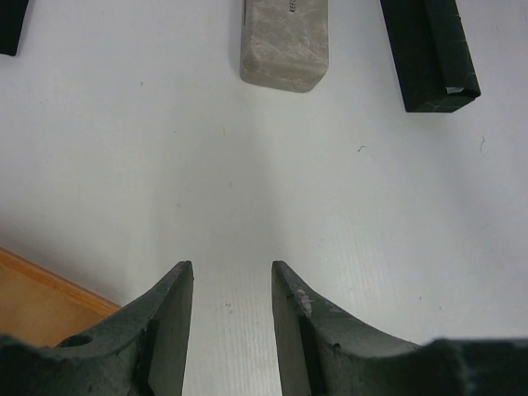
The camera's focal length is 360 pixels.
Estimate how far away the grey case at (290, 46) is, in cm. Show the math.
True span ≈ 7.0 cm
Endpoints: (242, 46), (328, 46)
Apparent span = 328 - 242 = 86 px
Distance from the camera = focal length * true span / apparent span = 360 * 7.0 / 86 = 29.3 cm
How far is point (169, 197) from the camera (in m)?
0.268
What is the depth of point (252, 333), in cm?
26.5
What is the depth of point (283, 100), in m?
0.307
